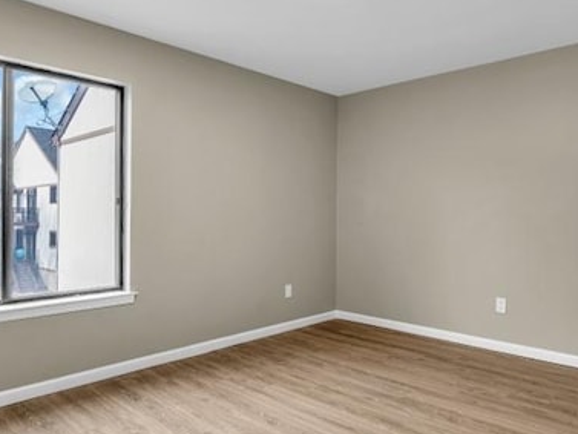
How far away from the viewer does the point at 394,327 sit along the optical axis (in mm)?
4717

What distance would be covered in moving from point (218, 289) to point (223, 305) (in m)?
0.16

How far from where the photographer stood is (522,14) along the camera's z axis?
3.03 metres

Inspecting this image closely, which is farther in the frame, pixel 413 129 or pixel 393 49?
pixel 413 129

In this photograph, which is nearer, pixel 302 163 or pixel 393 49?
pixel 393 49

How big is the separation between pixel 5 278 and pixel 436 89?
3.86 meters

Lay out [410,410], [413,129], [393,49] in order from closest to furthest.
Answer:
1. [410,410]
2. [393,49]
3. [413,129]

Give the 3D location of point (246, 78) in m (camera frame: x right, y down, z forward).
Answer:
(-0.39, -1.29, 4.39)

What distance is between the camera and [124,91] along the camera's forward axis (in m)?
3.64

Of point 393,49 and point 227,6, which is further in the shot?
point 393,49

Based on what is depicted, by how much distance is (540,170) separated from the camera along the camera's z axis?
372 cm

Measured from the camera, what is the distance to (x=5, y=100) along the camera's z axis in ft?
10.2

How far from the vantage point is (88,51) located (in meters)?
3.37

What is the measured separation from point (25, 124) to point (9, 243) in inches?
31.4

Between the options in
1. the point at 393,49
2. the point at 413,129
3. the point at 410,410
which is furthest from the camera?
the point at 413,129

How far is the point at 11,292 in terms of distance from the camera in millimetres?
3129

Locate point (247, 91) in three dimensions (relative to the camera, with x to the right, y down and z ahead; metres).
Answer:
(-0.38, -1.18, 4.40)

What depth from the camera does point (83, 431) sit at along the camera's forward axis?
262cm

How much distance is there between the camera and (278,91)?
4679 mm

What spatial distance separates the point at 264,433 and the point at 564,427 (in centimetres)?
170

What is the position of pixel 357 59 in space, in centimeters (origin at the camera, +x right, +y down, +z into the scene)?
(61, -137, 401)

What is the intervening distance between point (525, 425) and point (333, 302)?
2.86 m

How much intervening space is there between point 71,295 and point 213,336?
1.25 m
